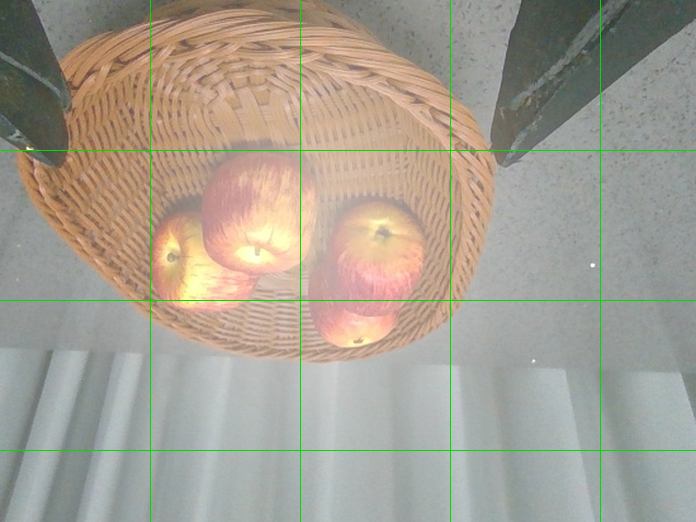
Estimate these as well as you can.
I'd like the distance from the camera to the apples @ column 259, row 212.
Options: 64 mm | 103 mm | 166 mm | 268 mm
268 mm
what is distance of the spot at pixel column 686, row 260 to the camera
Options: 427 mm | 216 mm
427 mm
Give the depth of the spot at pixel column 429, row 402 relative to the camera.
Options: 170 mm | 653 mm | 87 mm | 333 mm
653 mm
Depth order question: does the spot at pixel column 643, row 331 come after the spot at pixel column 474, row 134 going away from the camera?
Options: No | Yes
Yes
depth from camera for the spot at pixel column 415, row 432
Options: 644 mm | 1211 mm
644 mm
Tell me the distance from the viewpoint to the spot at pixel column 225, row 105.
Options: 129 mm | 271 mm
271 mm
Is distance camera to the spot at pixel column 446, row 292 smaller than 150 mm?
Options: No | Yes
No
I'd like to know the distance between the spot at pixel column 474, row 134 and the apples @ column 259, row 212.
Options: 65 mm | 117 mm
117 mm
